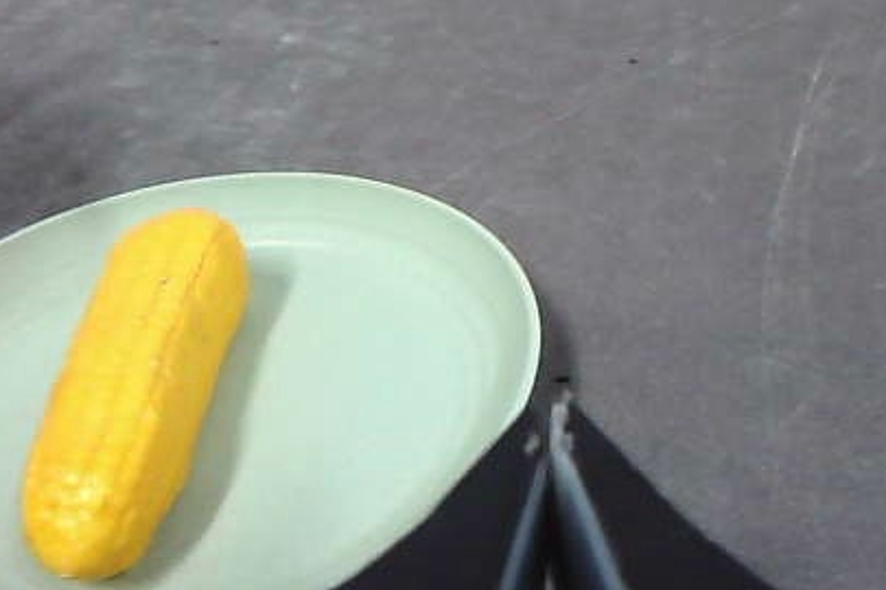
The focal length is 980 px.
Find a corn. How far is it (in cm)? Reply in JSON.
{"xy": [143, 385], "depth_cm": 25.6}
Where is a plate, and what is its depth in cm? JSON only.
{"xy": [383, 352], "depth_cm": 31.6}
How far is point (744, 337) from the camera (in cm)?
32.6
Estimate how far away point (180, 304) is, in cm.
28.6
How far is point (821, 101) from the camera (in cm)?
46.6
